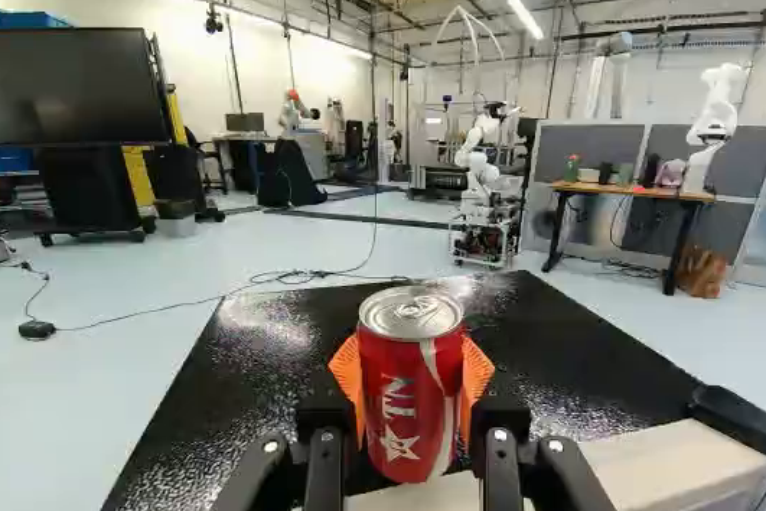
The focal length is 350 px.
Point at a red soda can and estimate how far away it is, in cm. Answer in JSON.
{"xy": [410, 326], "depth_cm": 17.0}
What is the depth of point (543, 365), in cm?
34.2
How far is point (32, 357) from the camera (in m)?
1.619
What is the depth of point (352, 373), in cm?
16.4
